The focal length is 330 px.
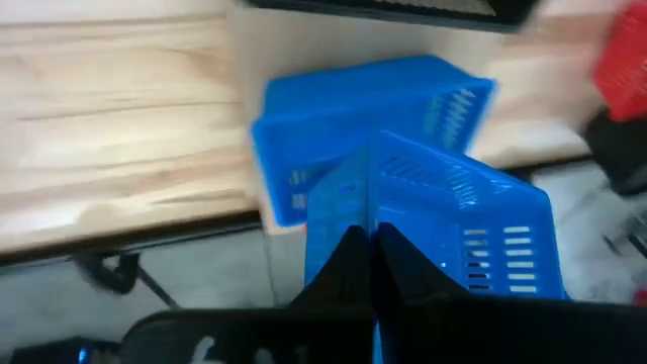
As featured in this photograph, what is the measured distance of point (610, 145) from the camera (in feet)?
1.35

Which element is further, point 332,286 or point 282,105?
point 282,105

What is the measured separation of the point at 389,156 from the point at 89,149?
28.4 cm

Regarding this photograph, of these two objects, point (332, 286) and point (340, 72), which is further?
point (340, 72)

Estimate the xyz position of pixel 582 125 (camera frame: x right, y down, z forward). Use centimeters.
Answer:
(35.2, -7.9, 44.5)

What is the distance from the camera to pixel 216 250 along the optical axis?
43.5 cm

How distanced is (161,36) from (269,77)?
84mm

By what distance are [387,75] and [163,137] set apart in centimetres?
21.1

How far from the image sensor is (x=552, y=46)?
12.51 inches

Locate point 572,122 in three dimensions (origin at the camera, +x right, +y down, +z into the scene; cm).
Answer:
(32.9, -8.1, 43.2)

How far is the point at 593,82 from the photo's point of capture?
1.231ft

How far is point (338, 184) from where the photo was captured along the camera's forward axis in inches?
5.34

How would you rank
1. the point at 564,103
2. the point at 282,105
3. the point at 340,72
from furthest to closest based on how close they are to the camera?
the point at 564,103, the point at 340,72, the point at 282,105

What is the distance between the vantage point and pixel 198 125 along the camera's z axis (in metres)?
0.30

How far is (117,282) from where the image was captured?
0.42 metres

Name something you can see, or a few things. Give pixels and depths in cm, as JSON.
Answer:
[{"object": "blue basket", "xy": [344, 106], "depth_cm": 19.3}]

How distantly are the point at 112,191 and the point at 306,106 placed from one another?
267mm

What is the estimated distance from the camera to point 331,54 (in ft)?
0.73
